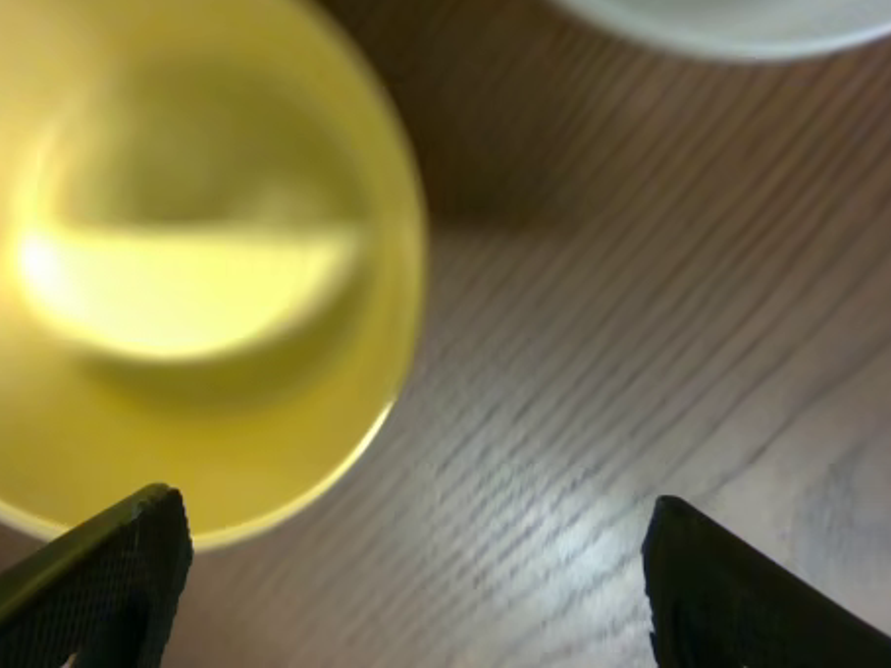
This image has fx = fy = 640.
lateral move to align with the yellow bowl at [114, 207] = left by 8cm
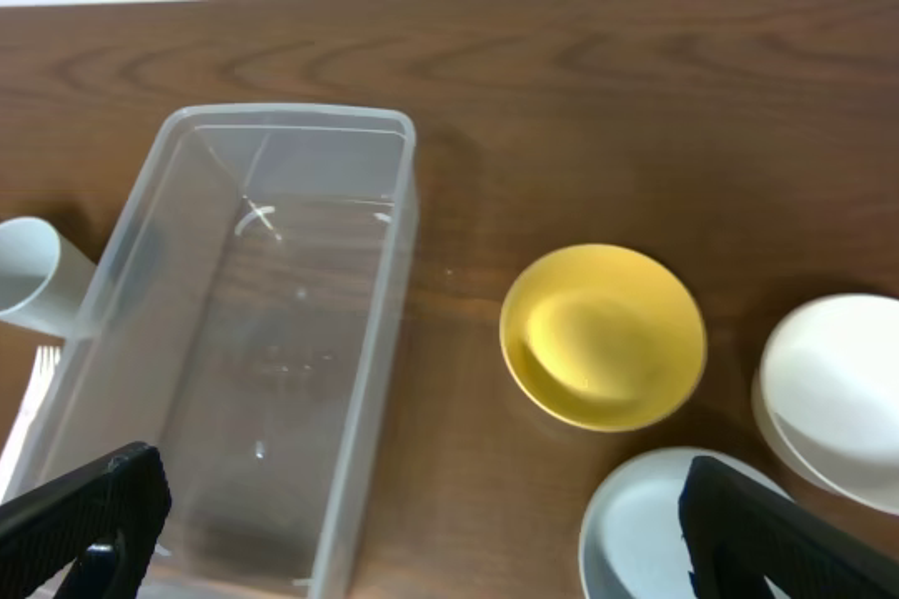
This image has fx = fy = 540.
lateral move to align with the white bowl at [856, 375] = right by 27cm
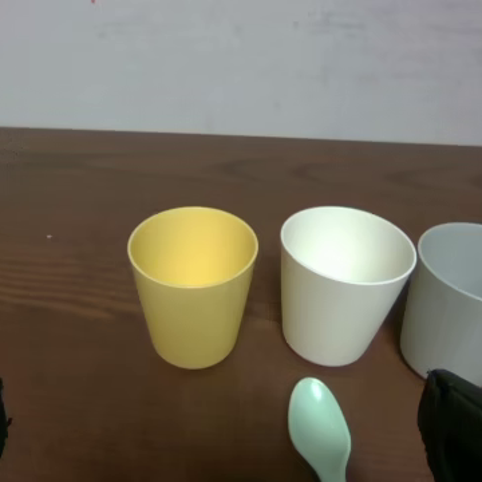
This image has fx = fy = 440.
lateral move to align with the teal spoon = right by 6cm
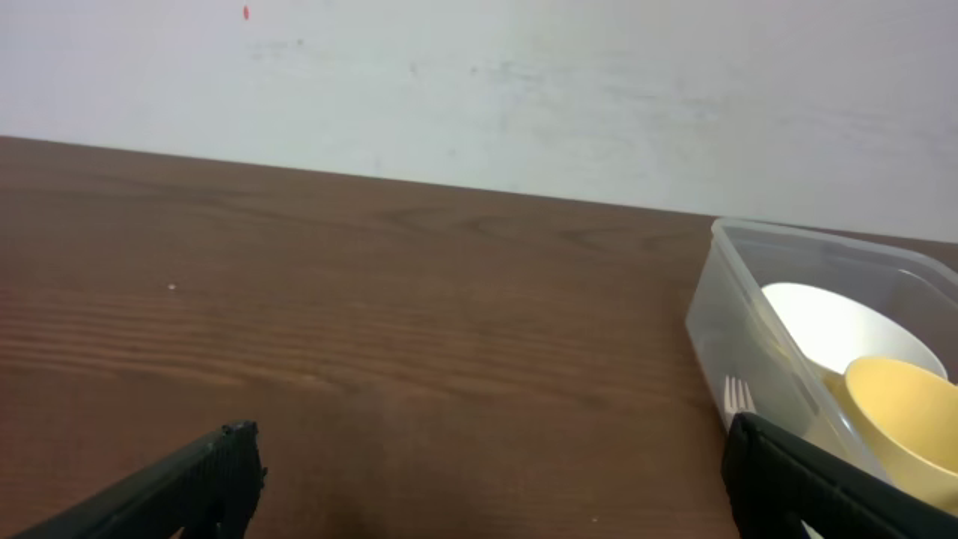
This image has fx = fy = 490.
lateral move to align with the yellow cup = right by 23cm
